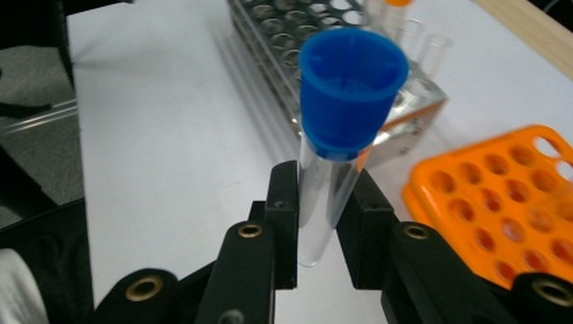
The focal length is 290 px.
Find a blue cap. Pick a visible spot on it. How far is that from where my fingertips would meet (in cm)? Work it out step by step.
Where the fingertips would meet: at (309, 179), depth ≈ 11.2 cm
Blue cap: at (353, 64), depth ≈ 4.9 cm
Ahead = object depth - fingertip depth = 4.9 - 11.2 = -6.3 cm
Right of the fingertips ≈ 0.2 cm
Down from the fingertips ≈ -2.3 cm
Straight-line distance = √(ahead² + right² + down²) = √((-6.3)² + 0.2² + (-2.3)²) = 6.7 cm
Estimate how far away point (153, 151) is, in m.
0.29
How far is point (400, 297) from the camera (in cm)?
6.7
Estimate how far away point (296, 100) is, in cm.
23.6
